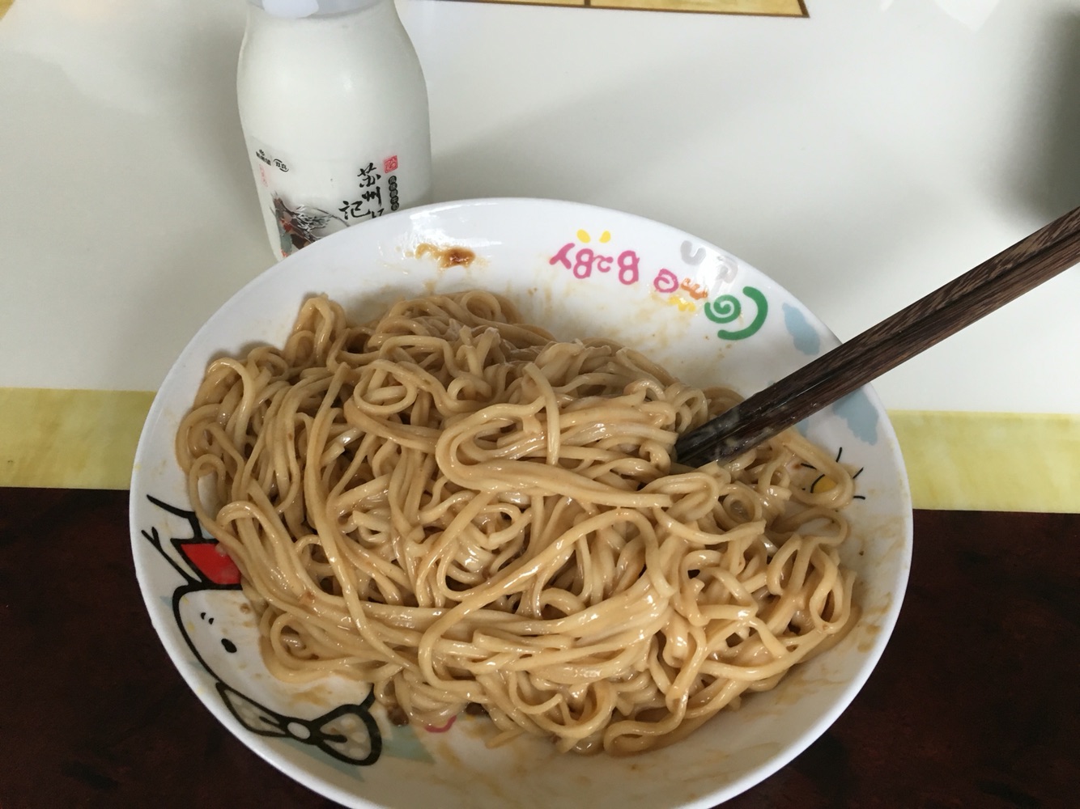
Check the length of the cooked noodle @ (511, 523). (in inches)
7.1 inches
depth from camera for the cooked noodle @ (511, 523)
(in inches)
11.8 inches
